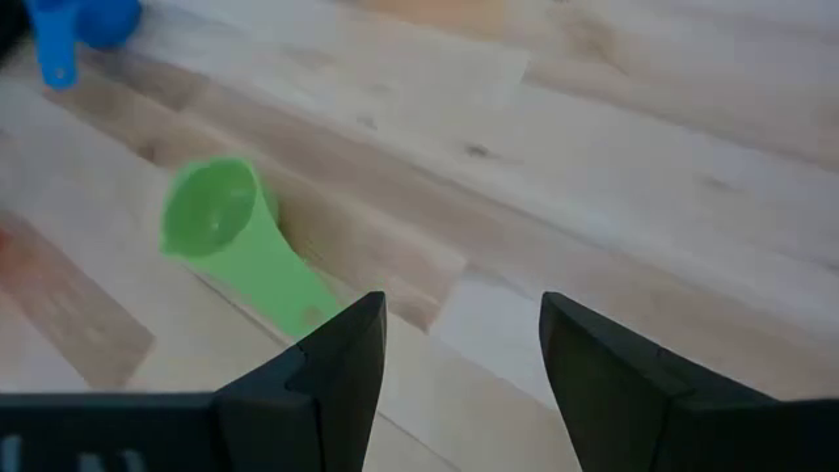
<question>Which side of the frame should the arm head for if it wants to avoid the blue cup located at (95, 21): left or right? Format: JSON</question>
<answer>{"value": "right"}</answer>
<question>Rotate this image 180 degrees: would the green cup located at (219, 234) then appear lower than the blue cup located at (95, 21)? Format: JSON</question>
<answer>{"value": "no"}</answer>
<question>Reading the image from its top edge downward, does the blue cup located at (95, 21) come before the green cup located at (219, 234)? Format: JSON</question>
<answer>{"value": "yes"}</answer>
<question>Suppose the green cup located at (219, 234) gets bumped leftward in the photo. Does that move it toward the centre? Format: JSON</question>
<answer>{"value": "no"}</answer>
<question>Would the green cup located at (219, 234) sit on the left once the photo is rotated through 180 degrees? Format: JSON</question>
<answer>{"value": "no"}</answer>
